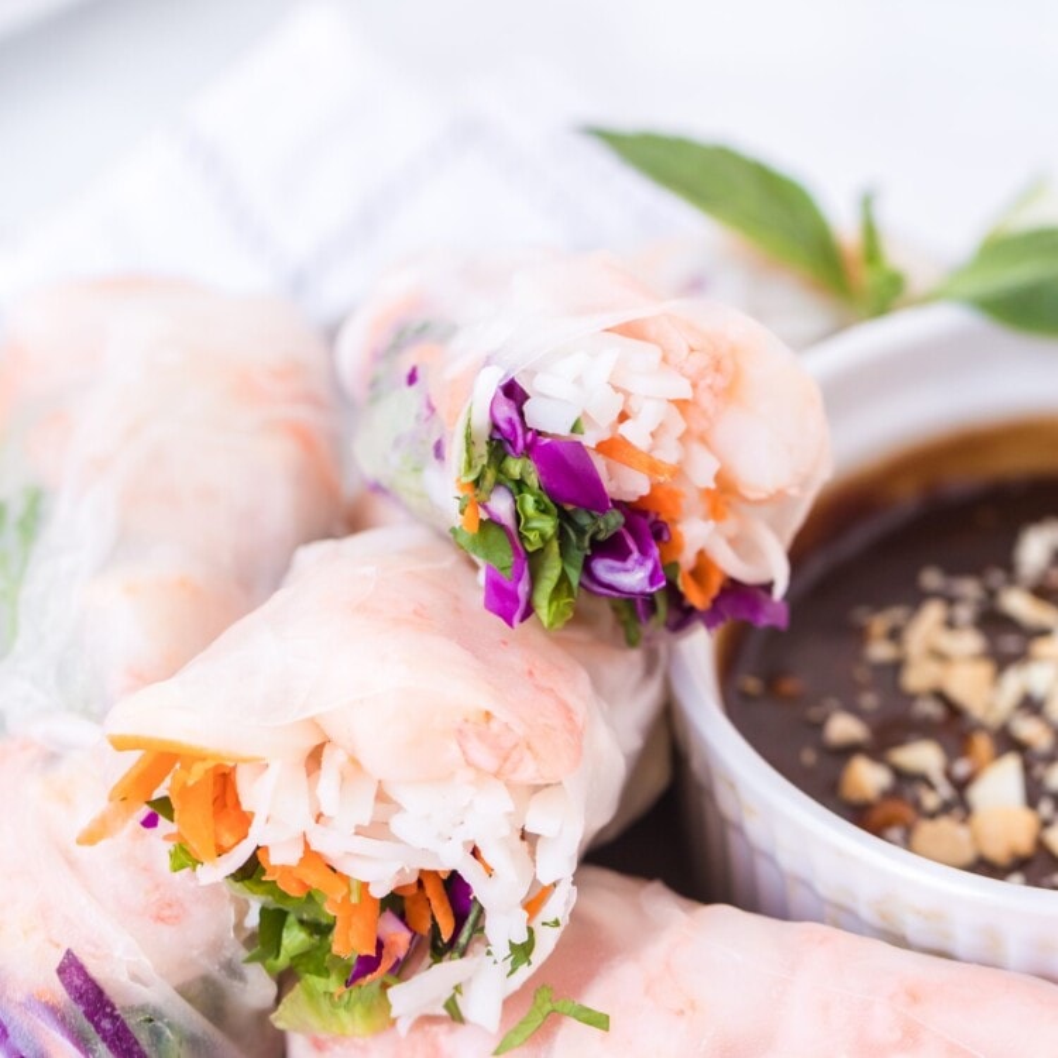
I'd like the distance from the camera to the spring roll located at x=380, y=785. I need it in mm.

about 240mm

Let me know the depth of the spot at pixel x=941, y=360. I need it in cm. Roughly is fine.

about 33cm

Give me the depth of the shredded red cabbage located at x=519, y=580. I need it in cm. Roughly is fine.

about 25cm

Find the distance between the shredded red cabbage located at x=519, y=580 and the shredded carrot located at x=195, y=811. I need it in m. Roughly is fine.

about 0.04m

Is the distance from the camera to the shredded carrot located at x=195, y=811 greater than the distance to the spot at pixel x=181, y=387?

no

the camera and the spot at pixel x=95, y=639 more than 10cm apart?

yes

